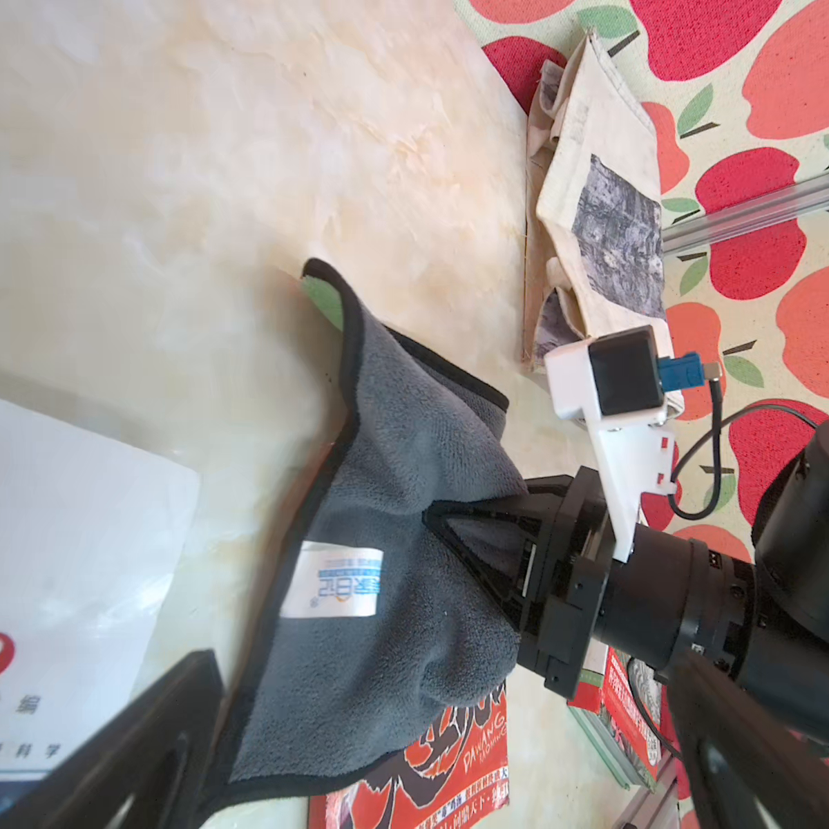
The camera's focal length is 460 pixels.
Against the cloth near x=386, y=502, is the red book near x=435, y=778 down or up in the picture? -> down
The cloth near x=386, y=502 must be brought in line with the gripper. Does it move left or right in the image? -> right
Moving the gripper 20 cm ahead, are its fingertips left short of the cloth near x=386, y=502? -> no
